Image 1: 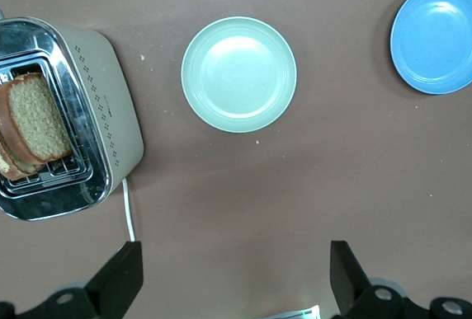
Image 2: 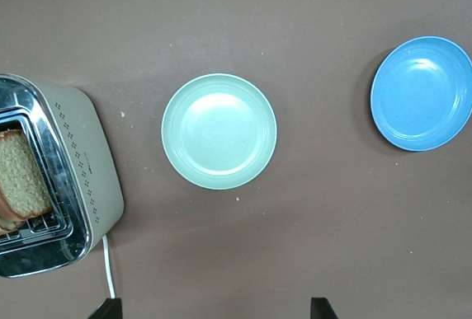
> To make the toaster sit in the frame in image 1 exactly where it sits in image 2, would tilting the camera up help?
Yes.
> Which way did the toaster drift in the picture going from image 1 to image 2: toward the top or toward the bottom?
Toward the bottom.
